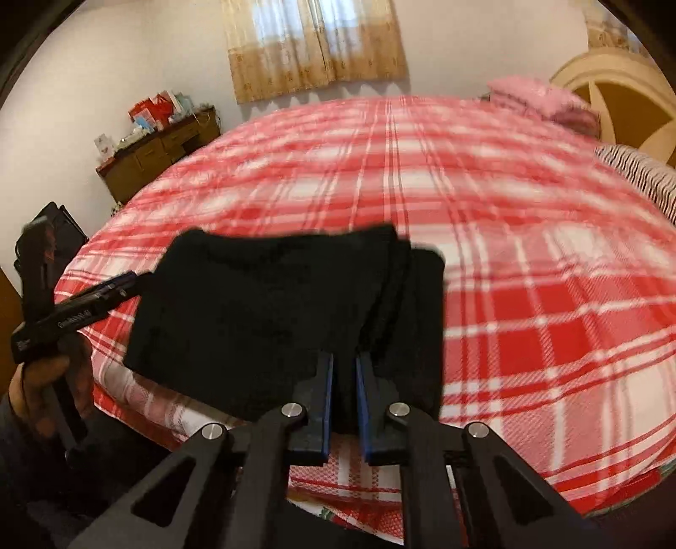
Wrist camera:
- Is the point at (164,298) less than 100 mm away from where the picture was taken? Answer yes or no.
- no
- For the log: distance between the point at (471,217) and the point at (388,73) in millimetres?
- 2126 mm
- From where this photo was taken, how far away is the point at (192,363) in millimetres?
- 166 mm
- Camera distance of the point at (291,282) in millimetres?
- 174 mm
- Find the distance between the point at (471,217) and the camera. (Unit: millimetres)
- 241 mm
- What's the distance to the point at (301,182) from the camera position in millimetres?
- 378 mm
